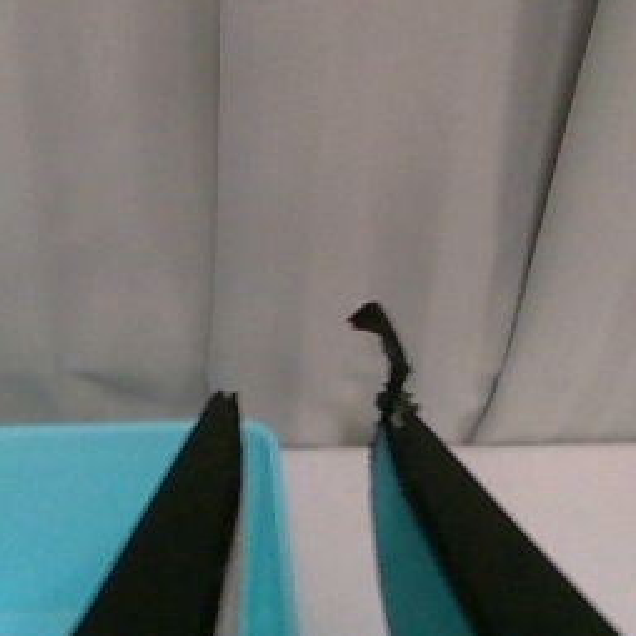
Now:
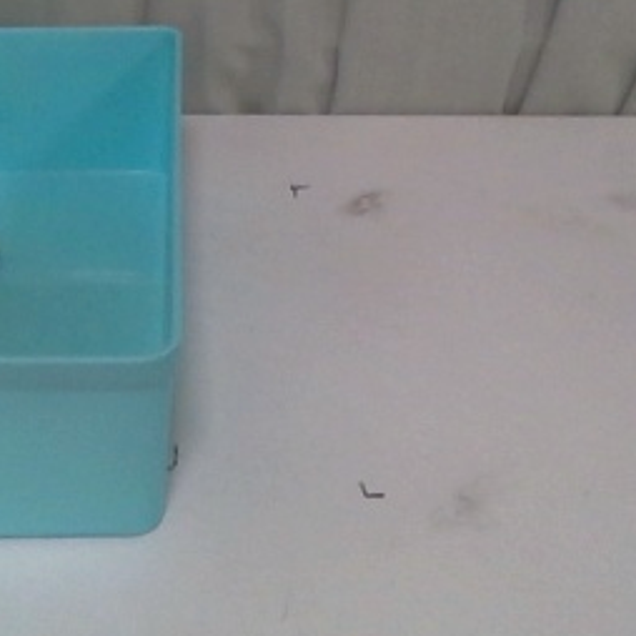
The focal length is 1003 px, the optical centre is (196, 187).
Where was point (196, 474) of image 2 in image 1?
out of view
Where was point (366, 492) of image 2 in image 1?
out of view
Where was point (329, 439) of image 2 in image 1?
out of view
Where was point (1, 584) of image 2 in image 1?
out of view
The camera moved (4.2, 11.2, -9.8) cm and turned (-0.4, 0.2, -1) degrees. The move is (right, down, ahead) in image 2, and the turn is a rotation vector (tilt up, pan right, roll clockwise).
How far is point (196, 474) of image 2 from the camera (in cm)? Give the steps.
Match in image 1: out of view, so can't triangulate
Depth by eye: about 43.9 cm
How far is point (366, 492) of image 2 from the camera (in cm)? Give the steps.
Match in image 1: out of view, so can't triangulate
Depth by eye: about 43.2 cm
